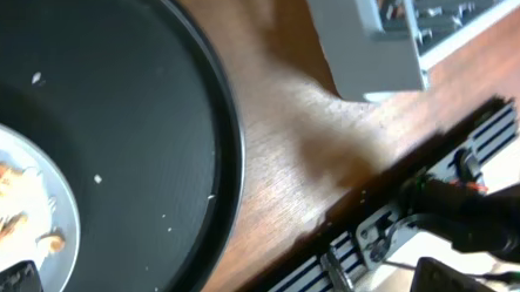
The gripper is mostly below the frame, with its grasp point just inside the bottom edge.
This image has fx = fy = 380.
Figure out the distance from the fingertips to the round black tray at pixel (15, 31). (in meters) around 0.25m
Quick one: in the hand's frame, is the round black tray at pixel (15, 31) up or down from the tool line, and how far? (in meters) up by 0.03m
